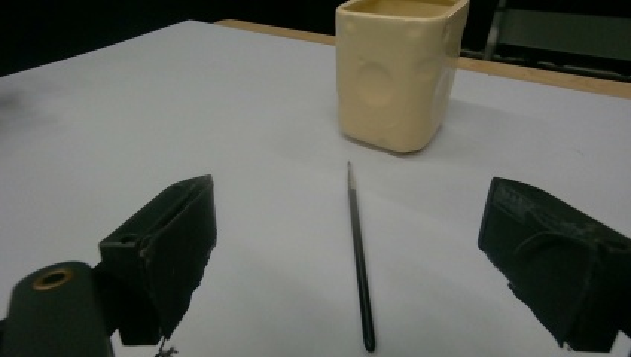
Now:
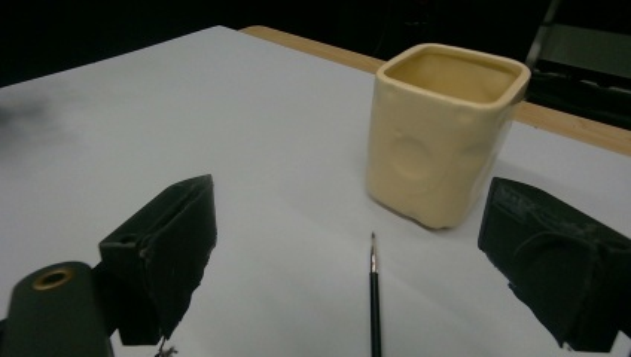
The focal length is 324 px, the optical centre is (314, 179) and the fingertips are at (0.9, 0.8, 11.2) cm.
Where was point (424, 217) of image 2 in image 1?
[393, 143]
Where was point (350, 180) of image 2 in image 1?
[325, 126]
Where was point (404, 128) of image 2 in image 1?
[365, 55]
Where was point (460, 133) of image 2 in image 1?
[412, 48]
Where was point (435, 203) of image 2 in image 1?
[400, 125]
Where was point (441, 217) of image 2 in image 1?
[407, 140]
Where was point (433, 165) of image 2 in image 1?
[394, 86]
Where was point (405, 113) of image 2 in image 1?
[364, 40]
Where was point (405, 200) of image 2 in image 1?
[374, 128]
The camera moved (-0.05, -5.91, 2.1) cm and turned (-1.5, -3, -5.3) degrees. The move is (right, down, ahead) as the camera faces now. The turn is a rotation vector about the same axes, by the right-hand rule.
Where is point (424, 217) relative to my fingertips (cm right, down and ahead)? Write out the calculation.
Match in image 1: (393, 143)
Lens distortion: small
Without the rotation = (393, 143) rotated by (1.5, 3, 5.3) degrees = (415, 142)
Parallax in y = 142 - 217 = -75 px
Pixels from centre = 142 - 179 = -37 px
Depth = (focal length * move down - pixels from centre * move ahead) / parallax = (324 * (-5.91) - (-37) * 2.1) / (-75) = (-1914.84 - (-77.7)) / (-75) = -1837.14 / (-75) = 24.5 cm
Right of the camera = (x - centre x) * depth / focal length = (424 - 314) * 24.5 / 324 = 8.3 cm
Down from the camera = (y - centre y) * depth / focal length = (217 - 179) * 24.5 / 324 = 2.9 cm
Offset = (right, down, depth) - fingertips = (8.3, 2.9, 24.5) - (0.9, 0.8, 11.2) = (7.4, 2.1, 13.3) cm
Would closing now pinch that exact spot? no
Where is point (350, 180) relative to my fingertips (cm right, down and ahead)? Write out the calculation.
Match in image 1: (325, 126)
Lens distortion: small
Without the rotation = (325, 126) rotated by (1.5, 3, 5.3) degrees = (347, 119)
Parallax in y = 119 - 180 = -61 px
Pixels from centre = 119 - 179 = -60 px
Depth = (focal length * move down - pixels from centre * move ahead) / parallax = (324 * (-5.91) - (-60) * 2.1) / (-61) = (-1914.84 - (-126)) / (-61) = -1788.84 / (-61) = 29.3 cm
Right of the camera = (x - centre x) * depth / focal length = (350 - 314) * 29.3 / 324 = 3.3 cm
Down from the camera = (y - centre y) * depth / focal length = (180 - 179) * 29.3 / 324 = 0.1 cm
Offset = (right, down, depth) - fingertips = (3.3, 0.1, 29.3) - (0.9, 0.8, 11.2) = (2.4, -0.7, 18.1) cm
Would closing now pinch that exact spot? no
